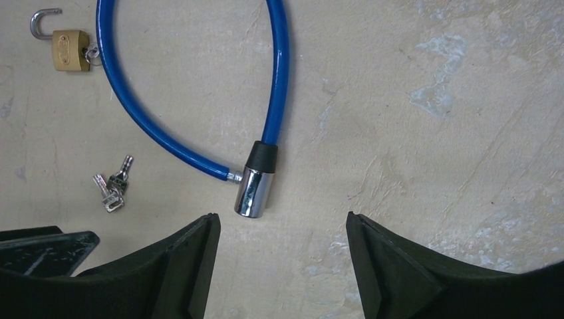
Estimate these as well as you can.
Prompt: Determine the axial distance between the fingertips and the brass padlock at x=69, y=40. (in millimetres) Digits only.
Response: 183

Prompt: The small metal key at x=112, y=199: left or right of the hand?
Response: left

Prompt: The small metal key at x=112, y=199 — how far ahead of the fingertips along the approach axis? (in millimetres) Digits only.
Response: 88

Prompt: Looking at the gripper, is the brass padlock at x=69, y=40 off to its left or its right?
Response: left

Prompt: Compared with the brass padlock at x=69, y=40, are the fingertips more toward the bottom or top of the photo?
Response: bottom

